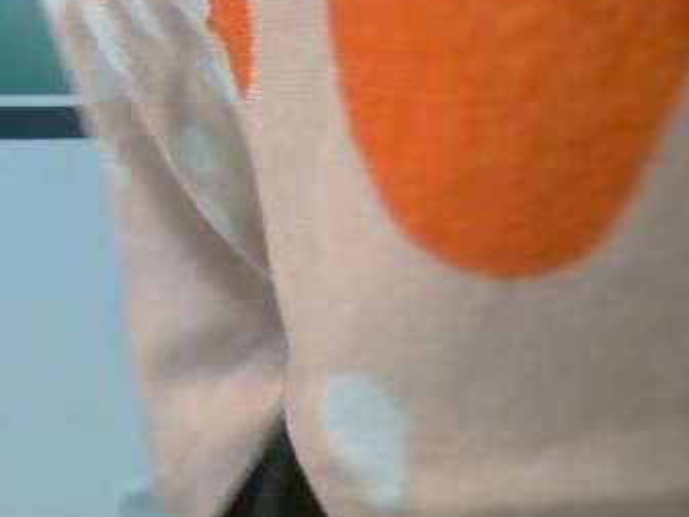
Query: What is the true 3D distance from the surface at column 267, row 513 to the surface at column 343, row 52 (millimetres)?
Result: 38 millimetres
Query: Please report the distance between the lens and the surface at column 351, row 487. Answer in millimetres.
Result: 67 millimetres
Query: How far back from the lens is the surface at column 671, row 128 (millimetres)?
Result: 56 millimetres
